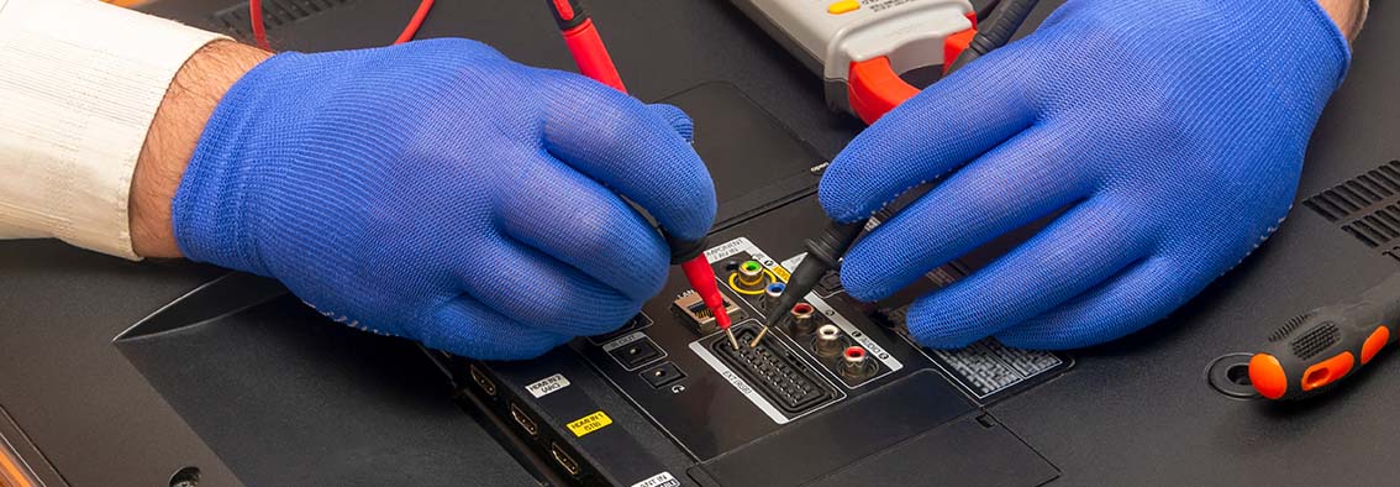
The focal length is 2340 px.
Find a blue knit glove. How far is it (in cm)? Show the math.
Location: (442, 195)
Opposite edges: (187, 169), (711, 220)
Size in the image = √((711 - 187)² + (220 - 169)²) = 526 px
Actual size ≈ 17.0 cm
Depth = focal length · actual size / size in the image = 2340 · 17.0 / 526 = 75.6 cm
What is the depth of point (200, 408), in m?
0.754
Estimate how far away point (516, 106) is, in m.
0.751
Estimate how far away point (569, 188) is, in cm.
74.0
